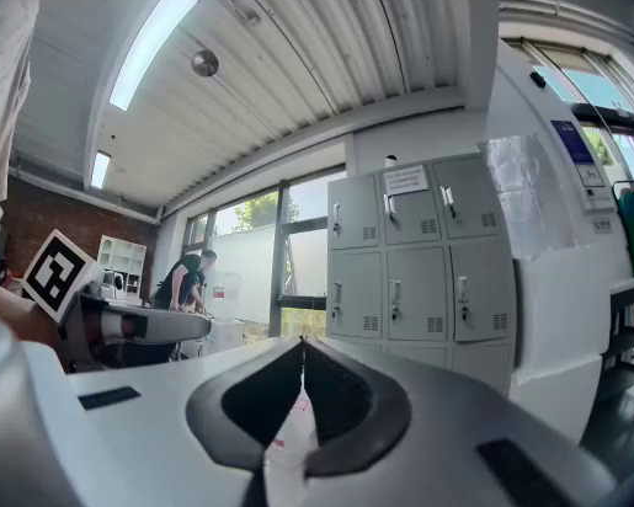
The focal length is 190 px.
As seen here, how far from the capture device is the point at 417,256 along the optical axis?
818mm

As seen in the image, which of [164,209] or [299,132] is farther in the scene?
[164,209]

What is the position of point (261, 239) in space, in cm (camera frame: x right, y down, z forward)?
(-73.0, -18.4, 237.3)

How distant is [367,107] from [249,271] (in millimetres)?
2360

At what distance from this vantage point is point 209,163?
2.35 metres

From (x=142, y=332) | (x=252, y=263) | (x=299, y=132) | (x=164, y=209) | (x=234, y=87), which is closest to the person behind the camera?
(x=142, y=332)

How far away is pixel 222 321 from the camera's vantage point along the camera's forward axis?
156.1 centimetres

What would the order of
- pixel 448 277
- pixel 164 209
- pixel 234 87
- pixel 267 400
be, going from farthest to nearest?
pixel 164 209, pixel 234 87, pixel 448 277, pixel 267 400

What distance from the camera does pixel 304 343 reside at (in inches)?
4.18

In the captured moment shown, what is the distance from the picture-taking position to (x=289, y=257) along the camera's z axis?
209.5 cm

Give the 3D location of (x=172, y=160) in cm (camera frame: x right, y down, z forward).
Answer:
(-216.6, -139.3, 215.4)

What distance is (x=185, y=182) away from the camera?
275.7cm

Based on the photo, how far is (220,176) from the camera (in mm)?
2471

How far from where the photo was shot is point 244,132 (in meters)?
1.86

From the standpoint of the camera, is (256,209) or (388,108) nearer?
(388,108)

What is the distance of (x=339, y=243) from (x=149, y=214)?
4788 mm

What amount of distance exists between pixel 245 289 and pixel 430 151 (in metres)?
2.52

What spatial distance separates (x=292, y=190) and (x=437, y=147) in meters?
1.70

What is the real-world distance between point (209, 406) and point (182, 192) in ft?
13.81

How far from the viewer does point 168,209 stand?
341.8 cm

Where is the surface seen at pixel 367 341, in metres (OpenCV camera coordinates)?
(0.245, 0.425, 0.844)

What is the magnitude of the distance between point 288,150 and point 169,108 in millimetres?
1462

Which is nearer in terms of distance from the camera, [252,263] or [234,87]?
[234,87]
